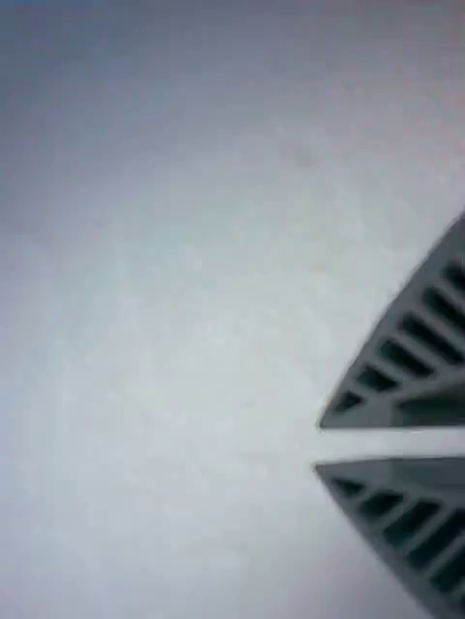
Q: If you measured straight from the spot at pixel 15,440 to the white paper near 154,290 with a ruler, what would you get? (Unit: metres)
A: 0.072 m.
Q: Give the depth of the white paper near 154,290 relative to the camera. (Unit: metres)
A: 0.176 m.
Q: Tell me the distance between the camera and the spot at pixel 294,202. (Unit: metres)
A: 0.203 m.
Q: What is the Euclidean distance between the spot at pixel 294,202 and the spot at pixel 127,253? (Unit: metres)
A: 0.081 m.
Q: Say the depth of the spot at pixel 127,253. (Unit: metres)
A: 0.171 m.
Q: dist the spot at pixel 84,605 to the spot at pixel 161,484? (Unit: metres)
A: 0.051 m.
